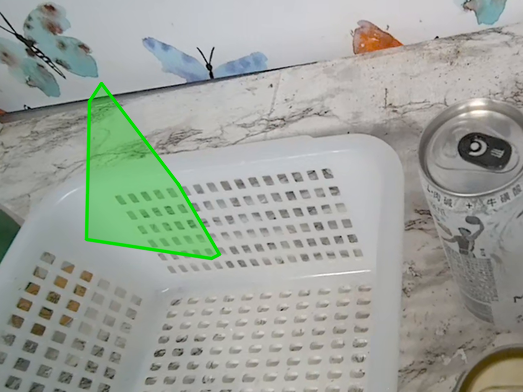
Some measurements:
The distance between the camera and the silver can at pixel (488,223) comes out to 7.8in.
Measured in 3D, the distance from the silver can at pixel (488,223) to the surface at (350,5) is 13.6in.
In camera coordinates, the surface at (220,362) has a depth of 14.6in.
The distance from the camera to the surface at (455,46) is 17.5in.
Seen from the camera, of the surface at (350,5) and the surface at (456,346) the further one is the surface at (350,5).
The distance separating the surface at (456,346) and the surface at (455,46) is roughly 11.1in.
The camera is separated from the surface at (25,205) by 23.4in.
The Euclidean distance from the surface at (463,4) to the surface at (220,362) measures 14.5in.
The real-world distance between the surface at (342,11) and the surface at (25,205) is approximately 14.9in.
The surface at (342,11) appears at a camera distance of 19.4in.
